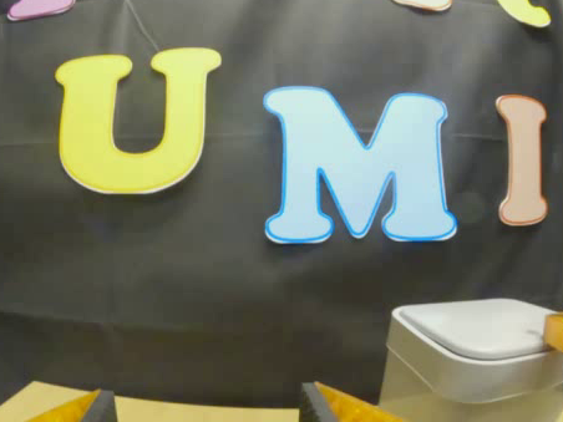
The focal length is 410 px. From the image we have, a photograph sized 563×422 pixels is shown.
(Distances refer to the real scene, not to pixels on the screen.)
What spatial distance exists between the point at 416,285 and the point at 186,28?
752 mm

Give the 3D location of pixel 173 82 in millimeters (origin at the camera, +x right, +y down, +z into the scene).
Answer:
(-201, -288, 724)

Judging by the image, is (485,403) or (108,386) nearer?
(485,403)

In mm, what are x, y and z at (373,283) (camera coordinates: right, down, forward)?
(179, 153, 741)

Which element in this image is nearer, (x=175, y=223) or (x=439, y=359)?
(x=439, y=359)

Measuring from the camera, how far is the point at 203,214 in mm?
737

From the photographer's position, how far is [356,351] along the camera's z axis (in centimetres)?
76.0

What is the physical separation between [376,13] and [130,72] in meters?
0.564

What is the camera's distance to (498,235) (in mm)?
765

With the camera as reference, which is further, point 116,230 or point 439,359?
point 116,230

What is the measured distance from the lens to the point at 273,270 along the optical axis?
0.757 m

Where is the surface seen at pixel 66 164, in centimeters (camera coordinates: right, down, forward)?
(-41.0, -10.6, 68.4)

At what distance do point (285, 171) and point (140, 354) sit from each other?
19.94 inches

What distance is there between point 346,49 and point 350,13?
0.109 metres

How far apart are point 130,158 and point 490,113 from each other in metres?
0.796

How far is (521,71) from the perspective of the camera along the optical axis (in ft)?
2.749

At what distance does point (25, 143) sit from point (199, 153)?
1.206ft

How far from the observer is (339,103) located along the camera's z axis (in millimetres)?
774

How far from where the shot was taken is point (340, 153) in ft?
2.501

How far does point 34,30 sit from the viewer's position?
2.266 ft

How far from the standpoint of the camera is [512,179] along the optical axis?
31.17 inches
